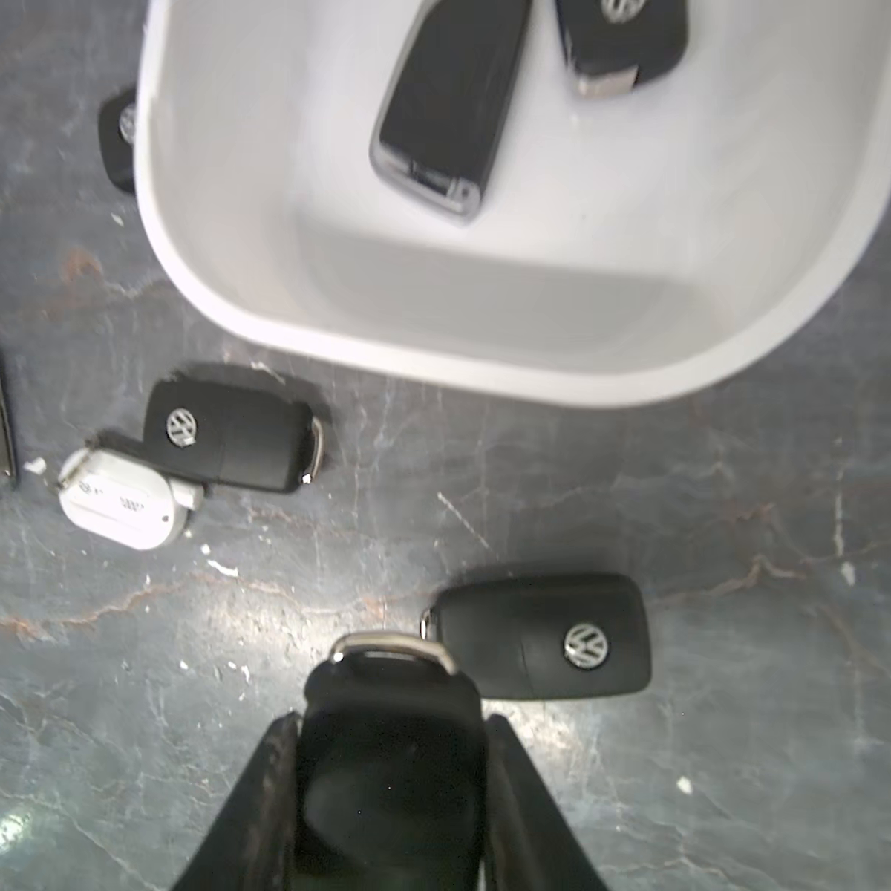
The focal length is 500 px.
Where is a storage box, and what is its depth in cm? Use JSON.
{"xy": [462, 382], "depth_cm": 10.8}
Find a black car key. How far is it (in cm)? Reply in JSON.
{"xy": [387, 788], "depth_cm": 8.1}
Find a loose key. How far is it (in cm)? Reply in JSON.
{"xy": [547, 635], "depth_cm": 15.1}
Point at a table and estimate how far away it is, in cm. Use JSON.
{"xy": [0, 695], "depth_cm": 22.4}
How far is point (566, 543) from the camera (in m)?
0.165
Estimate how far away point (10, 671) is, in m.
0.222
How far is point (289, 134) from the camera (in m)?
0.174
